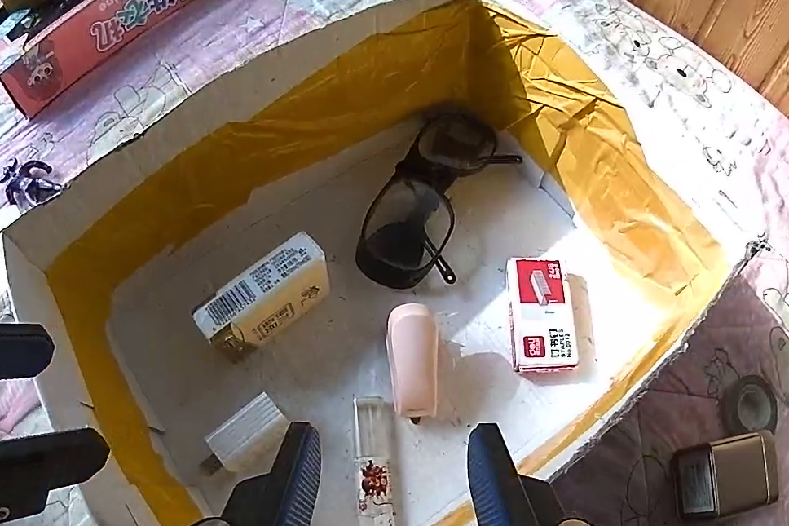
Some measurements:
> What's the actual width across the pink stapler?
About 0.026 m
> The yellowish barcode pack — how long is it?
About 0.075 m
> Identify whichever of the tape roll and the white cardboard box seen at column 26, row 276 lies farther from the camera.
The tape roll
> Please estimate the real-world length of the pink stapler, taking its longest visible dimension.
About 0.062 m
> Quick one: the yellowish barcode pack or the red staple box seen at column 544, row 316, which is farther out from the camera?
The red staple box
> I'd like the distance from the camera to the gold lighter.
About 0.223 m
